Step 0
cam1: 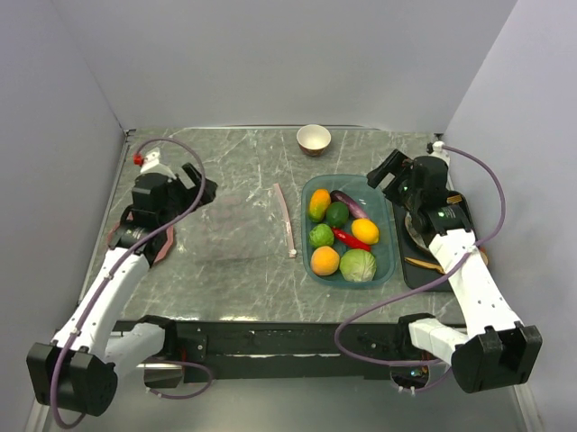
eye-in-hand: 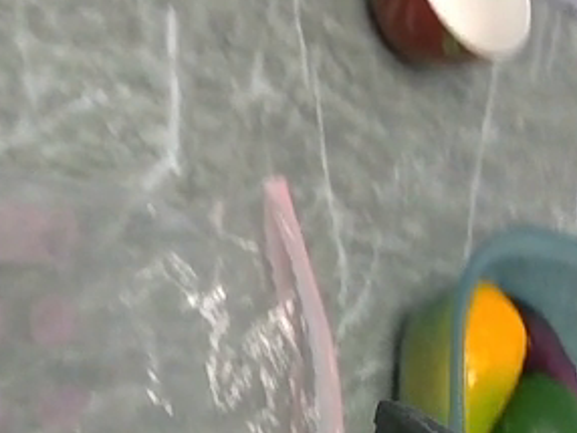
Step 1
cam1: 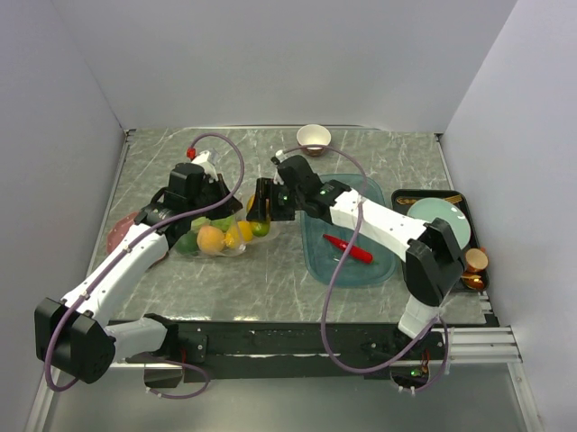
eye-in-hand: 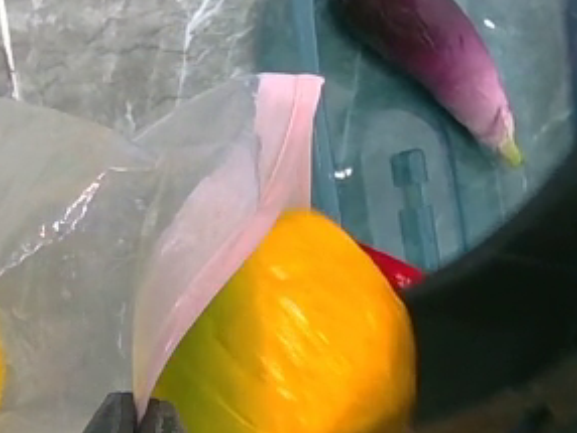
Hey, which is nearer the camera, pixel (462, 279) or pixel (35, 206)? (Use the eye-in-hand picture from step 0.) Pixel (35, 206) is the nearer one.
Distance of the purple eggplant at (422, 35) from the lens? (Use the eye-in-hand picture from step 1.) Its depth is about 442 millimeters.
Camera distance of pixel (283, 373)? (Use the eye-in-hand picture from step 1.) It's about 165 millimeters away.
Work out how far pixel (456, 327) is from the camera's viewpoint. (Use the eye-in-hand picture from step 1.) About 217 millimeters from the camera.
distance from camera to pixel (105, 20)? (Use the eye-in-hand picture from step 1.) Close to 365 millimeters.
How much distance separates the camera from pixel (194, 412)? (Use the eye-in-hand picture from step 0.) 401 millimeters from the camera.
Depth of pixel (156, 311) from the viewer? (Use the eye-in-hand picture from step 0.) Approximately 405 millimeters.
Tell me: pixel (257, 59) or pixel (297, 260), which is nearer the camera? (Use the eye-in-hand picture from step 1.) That would be pixel (297, 260).
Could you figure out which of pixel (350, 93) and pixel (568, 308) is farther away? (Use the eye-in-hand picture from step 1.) Pixel (350, 93) is the farther one.
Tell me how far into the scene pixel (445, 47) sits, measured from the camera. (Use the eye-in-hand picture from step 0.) The camera is 545 millimeters from pixel (445, 47).
